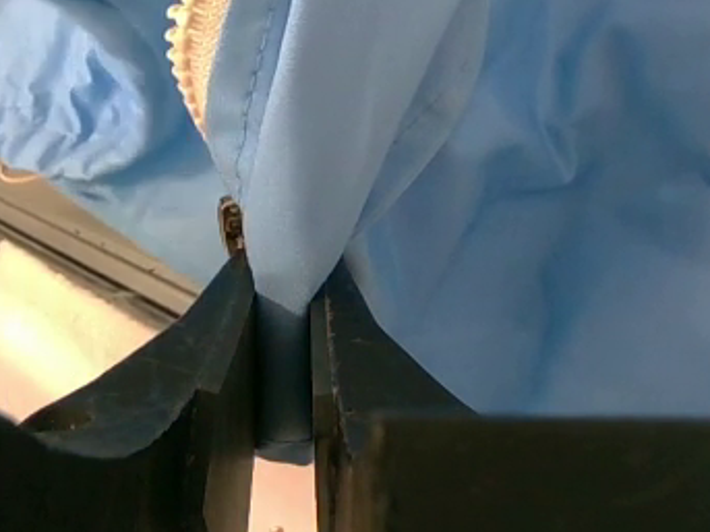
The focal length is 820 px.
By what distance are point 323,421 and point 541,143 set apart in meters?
0.145

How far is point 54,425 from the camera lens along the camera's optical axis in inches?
2.93

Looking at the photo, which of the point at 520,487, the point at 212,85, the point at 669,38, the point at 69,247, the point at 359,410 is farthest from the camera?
the point at 69,247

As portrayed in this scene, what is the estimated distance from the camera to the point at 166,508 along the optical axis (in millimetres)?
63

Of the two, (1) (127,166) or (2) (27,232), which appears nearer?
(1) (127,166)

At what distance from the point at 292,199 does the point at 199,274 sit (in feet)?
0.664

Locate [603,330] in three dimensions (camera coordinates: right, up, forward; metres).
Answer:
(0.063, -0.016, 0.212)

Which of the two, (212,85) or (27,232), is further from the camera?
(27,232)

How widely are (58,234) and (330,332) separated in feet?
1.083

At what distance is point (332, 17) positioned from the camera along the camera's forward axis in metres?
0.117

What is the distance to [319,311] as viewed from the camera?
0.383 feet

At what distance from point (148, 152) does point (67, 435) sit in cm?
25.1

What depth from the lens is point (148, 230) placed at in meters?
0.326

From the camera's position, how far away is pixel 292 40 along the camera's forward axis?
11.4cm

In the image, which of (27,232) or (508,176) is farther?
(27,232)

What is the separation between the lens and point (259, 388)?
124 millimetres

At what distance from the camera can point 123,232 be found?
13.57 inches

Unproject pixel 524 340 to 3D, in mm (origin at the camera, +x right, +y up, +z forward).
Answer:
(45, -19, 223)

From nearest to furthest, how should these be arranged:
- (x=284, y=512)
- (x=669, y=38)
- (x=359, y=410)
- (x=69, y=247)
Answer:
(x=359, y=410) < (x=669, y=38) < (x=284, y=512) < (x=69, y=247)

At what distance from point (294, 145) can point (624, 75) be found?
4.57 inches

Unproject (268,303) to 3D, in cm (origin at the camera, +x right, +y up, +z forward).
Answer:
(-1.3, -0.5, 12.3)

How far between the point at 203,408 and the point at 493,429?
51 millimetres

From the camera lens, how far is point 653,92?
0.198 metres
